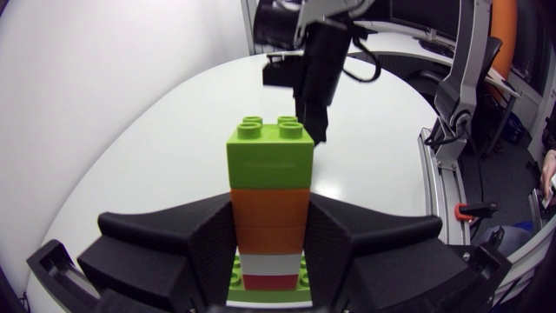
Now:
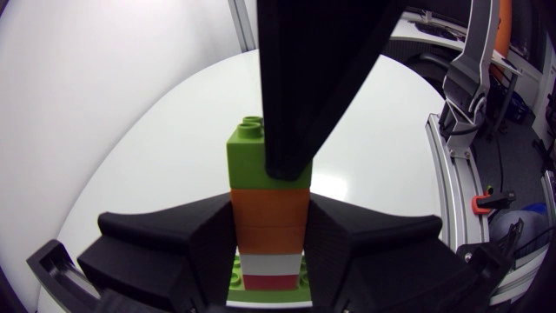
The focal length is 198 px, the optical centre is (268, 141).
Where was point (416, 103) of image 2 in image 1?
[410, 117]
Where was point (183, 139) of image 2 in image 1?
[189, 133]
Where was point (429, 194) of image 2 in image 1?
[415, 200]
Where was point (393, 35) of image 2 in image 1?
[396, 50]
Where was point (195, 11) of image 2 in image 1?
[207, 11]
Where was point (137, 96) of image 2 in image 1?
[145, 89]
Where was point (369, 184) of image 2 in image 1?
[360, 187]
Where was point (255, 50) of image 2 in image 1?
[263, 54]
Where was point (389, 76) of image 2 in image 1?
[387, 89]
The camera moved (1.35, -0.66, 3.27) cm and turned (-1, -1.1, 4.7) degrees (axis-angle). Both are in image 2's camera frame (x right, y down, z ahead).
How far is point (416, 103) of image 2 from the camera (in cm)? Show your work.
Same point in image 1: (410, 117)
Lens distortion: too large to triangulate
Depth ≈ 38.6 cm
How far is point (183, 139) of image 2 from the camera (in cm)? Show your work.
Same point in image 1: (189, 133)
Lens distortion: too large to triangulate
Depth ≈ 45.8 cm
